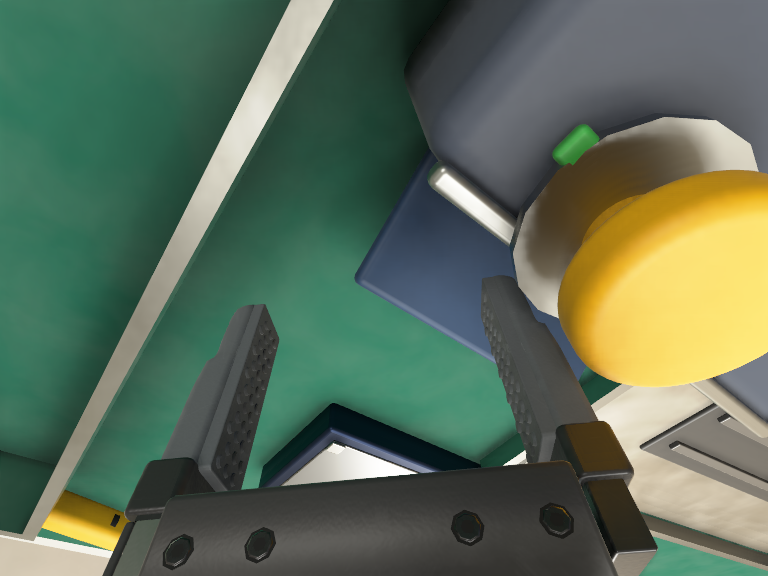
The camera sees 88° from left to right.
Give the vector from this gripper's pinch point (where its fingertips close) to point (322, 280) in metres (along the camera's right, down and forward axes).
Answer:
(-0.028, -0.011, 0.070)

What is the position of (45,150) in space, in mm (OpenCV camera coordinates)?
(-135, -55, 158)

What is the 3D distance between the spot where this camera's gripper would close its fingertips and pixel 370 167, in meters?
0.07

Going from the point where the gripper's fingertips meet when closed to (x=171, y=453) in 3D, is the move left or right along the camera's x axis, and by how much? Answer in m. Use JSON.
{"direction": "left", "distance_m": 0.044}

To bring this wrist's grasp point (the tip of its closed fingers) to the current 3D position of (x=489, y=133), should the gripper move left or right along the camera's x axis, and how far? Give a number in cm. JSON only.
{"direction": "right", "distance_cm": 2.3}

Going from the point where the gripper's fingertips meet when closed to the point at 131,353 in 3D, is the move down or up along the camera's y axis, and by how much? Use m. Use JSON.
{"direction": "down", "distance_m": 0.020}

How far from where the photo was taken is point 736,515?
1.258 ft

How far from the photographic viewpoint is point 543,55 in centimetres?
6.9

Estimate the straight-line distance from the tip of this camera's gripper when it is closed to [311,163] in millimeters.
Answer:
73

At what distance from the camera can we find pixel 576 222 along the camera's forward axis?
0.09 metres

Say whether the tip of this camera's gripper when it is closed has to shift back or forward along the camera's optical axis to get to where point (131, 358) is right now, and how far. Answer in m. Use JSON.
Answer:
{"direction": "forward", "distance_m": 0.035}

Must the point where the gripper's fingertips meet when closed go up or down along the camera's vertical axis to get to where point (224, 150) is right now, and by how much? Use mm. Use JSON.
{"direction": "up", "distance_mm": 47}

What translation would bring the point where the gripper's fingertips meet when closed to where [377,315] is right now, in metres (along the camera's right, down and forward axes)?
(-0.001, 0.008, 0.086)

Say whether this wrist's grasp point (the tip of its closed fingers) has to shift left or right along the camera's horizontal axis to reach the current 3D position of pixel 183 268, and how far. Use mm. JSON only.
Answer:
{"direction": "left", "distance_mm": 68}

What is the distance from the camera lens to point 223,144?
0.11 metres

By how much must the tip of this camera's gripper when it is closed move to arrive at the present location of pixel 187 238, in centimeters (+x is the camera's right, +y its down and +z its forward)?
(-6.3, -2.4, 0.1)

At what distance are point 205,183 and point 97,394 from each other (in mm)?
124

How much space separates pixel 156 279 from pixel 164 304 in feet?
0.04

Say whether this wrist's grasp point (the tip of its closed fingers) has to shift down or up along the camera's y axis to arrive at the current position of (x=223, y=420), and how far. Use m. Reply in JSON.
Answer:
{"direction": "down", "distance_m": 0.024}
